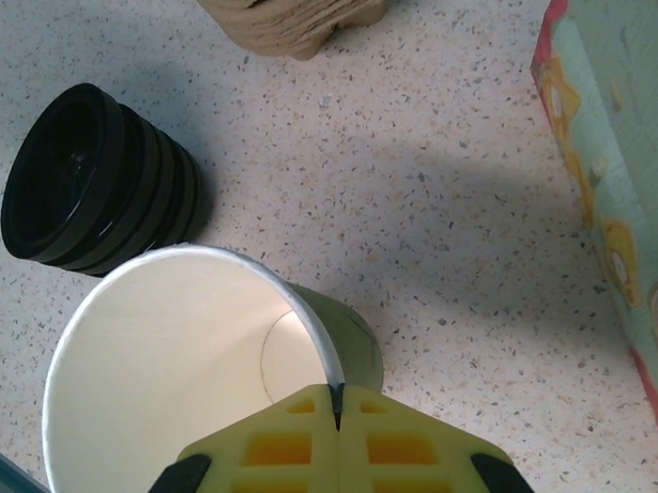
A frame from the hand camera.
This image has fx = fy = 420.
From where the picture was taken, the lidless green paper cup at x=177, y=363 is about 15.2 cm away.
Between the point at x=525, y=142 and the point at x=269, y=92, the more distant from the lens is the point at x=269, y=92.
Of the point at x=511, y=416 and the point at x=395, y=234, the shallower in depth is the point at x=511, y=416.
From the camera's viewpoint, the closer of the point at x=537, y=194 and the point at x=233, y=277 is the point at x=233, y=277.
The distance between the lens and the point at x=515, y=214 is 20.1 cm.
